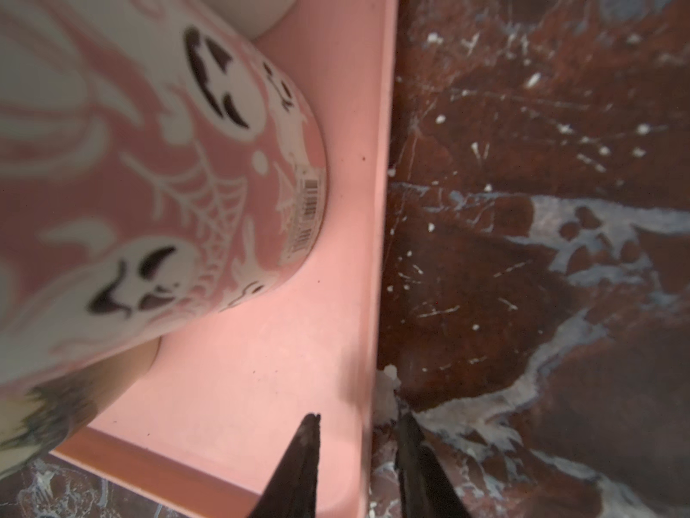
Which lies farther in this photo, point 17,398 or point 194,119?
point 17,398

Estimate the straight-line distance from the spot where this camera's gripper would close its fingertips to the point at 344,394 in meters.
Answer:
0.015

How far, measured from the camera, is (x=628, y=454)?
8.2 cm

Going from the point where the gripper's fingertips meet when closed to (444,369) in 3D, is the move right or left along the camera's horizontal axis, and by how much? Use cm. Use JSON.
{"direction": "right", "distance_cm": 3.2}

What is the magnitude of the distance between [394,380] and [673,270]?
0.278ft

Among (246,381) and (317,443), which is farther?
(246,381)

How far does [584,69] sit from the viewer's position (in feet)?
0.248

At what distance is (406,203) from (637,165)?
0.061m

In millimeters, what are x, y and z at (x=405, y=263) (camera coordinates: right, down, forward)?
(21, 1, 98)

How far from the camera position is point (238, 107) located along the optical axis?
0.200 feet

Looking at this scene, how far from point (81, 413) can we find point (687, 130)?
203mm

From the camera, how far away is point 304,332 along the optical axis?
11.1 cm

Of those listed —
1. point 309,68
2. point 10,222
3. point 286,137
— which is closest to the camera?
point 10,222

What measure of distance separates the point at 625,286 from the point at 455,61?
7.7 centimetres

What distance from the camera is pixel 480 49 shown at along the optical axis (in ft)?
0.273

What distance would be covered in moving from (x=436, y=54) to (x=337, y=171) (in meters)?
0.044

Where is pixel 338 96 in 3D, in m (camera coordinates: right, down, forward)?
(-0.002, -0.049, 0.095)

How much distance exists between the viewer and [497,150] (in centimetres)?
8.5

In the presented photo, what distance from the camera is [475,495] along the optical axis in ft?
0.326

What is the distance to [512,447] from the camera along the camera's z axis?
93mm

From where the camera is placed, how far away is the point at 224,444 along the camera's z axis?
0.437 feet

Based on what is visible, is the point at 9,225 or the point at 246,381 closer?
the point at 9,225

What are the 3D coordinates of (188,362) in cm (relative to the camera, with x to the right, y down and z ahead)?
(-7.1, 4.4, 13.4)

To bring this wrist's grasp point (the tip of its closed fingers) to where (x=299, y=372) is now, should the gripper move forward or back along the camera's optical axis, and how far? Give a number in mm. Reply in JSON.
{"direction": "forward", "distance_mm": 20}

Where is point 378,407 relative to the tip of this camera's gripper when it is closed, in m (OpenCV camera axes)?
(0.011, 0.001, 0.014)

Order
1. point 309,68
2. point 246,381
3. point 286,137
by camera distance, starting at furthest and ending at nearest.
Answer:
1. point 246,381
2. point 309,68
3. point 286,137

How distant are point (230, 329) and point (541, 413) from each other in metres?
0.116
